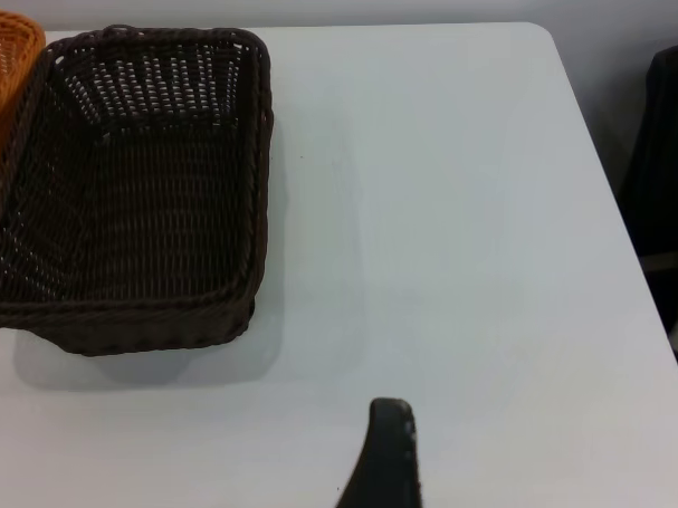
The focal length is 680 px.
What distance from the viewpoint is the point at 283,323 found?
1.693 feet

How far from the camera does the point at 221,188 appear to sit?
1.954ft

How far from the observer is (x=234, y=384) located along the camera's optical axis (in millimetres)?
488

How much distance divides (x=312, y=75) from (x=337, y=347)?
0.981ft

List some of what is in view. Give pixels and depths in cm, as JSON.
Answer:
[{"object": "black basket", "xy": [132, 200], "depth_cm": 58.4}]

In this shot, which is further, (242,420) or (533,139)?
(533,139)

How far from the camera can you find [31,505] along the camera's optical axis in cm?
44.0

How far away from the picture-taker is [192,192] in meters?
0.591

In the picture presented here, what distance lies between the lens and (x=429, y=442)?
1.533 feet

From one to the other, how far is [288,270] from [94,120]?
9.73 inches

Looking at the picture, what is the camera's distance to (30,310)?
1.404 ft

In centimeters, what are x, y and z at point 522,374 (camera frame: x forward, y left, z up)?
(49.7, -13.3, -8.8)

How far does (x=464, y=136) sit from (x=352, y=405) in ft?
0.921

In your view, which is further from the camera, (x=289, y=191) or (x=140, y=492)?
(x=289, y=191)

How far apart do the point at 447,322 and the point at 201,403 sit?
0.192 meters

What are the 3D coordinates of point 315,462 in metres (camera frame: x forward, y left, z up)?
(0.458, 0.016, -0.141)

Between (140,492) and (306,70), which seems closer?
(140,492)

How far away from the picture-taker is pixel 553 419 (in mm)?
479
